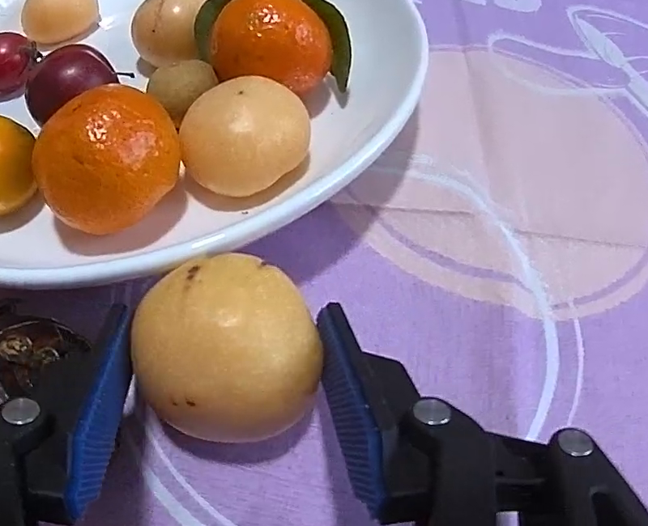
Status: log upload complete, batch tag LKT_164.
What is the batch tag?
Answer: LKT_164
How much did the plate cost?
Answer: I can't tell its price from a photo.
Compared to the spot at (21, 413), how much farther from the lens is the pale yellow fruit @ (227, 346)? Roughly is fine.
Answer: 3cm.
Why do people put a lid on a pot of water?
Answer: It traps heat, so the water boils sooner.
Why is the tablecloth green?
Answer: It's actually purple, with pink circles.
Compute the depth of the dark fruit @ (12, 360) in camera coordinates. Roughly is fine.
Answer: 10cm.
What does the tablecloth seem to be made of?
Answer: Fabric, or a fabric-like material.
